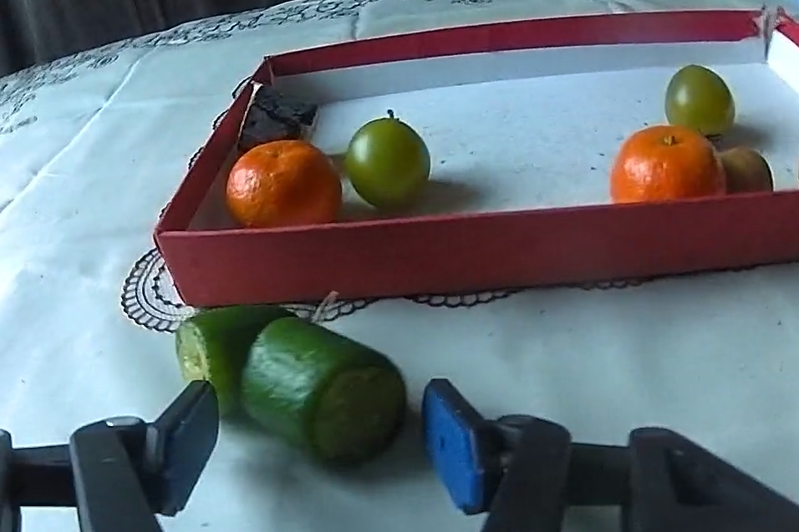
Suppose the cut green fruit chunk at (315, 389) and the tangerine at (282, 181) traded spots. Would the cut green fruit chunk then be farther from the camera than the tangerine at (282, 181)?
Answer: yes
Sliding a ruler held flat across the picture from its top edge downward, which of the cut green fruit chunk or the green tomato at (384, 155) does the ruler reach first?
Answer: the green tomato
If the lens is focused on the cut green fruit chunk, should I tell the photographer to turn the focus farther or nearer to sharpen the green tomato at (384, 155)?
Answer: farther
